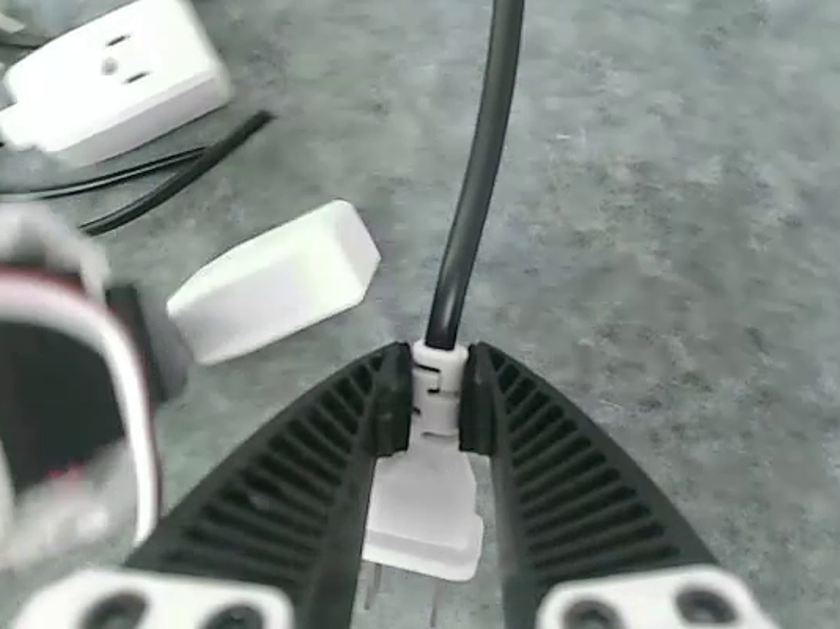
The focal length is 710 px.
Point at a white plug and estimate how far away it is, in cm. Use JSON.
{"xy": [140, 71], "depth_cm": 18.9}
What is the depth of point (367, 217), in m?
0.204
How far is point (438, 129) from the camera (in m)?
0.208
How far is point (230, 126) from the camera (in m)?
0.209
